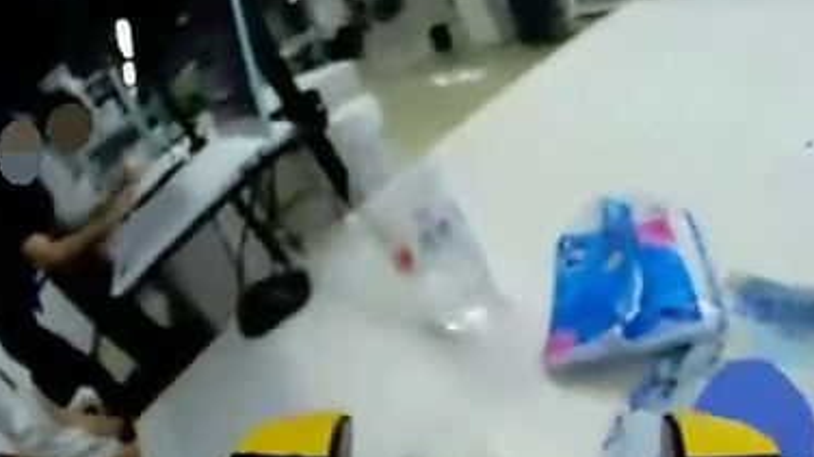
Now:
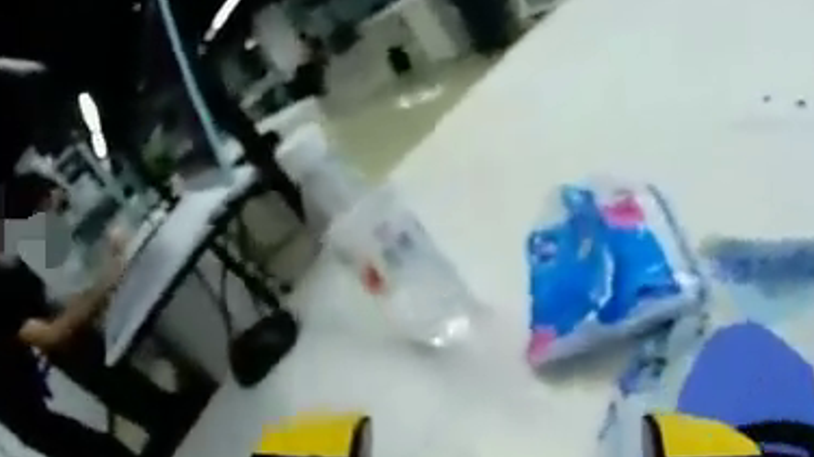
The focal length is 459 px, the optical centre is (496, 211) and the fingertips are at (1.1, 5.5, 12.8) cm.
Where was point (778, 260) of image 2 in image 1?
[798, 306]
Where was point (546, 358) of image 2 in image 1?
[562, 362]
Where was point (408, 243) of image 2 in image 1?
[446, 229]
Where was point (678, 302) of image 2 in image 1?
[697, 328]
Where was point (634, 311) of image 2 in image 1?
[655, 331]
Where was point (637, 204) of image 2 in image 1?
[670, 226]
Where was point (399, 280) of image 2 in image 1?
[432, 264]
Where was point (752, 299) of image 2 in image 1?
[769, 339]
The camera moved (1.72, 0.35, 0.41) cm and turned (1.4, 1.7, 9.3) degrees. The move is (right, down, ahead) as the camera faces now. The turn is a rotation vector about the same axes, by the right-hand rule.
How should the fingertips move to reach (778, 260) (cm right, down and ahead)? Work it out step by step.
In image 1: (798, 306)
Lens distortion: too large to triangulate
Depth by eye ≈ 20.9 cm
Right of the camera ≈ 14.9 cm
Down from the camera ≈ 2.6 cm
From the fingertips = (right, down, depth) - fingertips = (14.9, 2.6, 20.9) - (1.1, 5.5, 12.8) = (13.8, -2.9, 8.1) cm
Between the fingers? no
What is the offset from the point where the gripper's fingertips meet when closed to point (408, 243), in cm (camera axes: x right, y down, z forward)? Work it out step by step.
In image 1: (446, 229)
Lens distortion: small
Corrected for the turn = (446, 229) rotated by (-1.4, -1.7, -9.3) degrees = (437, 249)
Disparity in x = 437 - 408 = 29 px
Pixels from centre = 437 - 496 = -59 px
Depth = (focal length * move right - pixels from centre * move ahead) / disparity = (459 * 1.72 - (-59) * 0.41) / 29 = (789.48 - (-24.19)) / 29 = 813.67 / 29 = 28.1 cm
Right of the camera = (x - centre x) * depth / focal length = (408 - 496) * 28.1 / 459 = -5.4 cm
Down from the camera = (y - centre y) * depth / focal length = (243 - 211) * 28.1 / 459 = 2.0 cm
From the fingertips = (right, down, depth) - fingertips = (-5.4, 2.0, 28.1) - (1.1, 5.5, 12.8) = (-6.5, -3.5, 15.3) cm
Between the fingers? no
